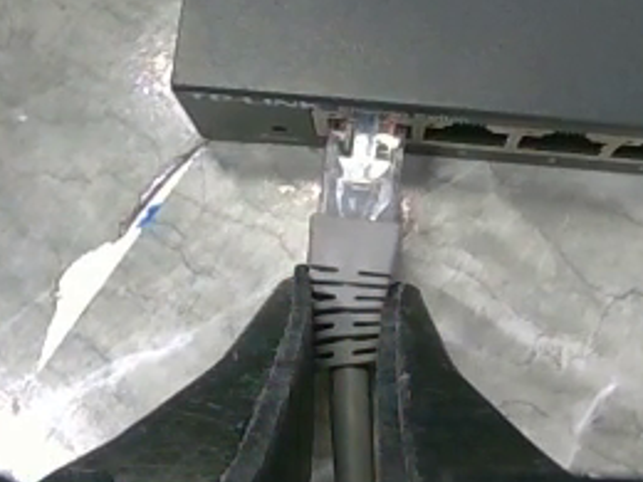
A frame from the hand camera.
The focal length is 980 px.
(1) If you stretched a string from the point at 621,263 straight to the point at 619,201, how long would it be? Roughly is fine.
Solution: 10 mm
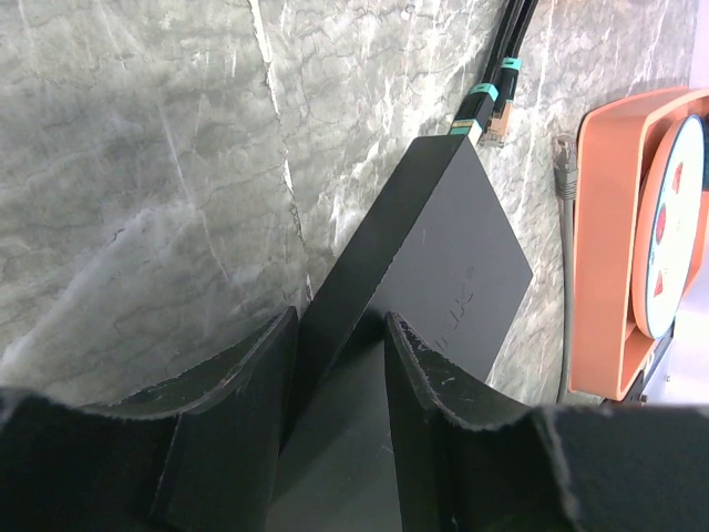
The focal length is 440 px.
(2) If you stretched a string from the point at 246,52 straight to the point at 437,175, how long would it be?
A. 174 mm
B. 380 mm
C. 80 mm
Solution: C
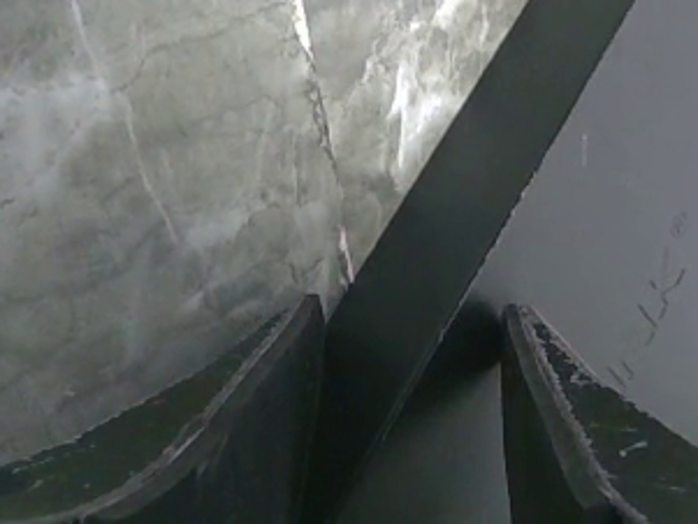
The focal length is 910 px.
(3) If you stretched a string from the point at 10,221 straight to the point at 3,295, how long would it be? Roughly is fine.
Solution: 10 mm
